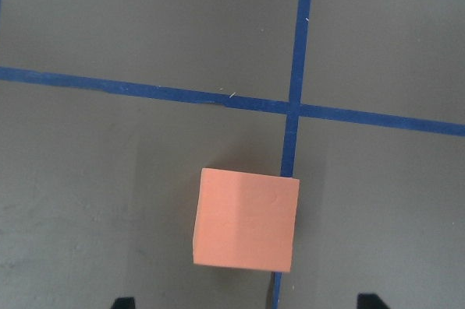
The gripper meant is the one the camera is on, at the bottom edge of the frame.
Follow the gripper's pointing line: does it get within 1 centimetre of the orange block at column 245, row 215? no
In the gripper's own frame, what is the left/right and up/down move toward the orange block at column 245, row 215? 0.5 centimetres to the right and 2.5 centimetres up
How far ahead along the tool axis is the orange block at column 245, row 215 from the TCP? 6.9 centimetres
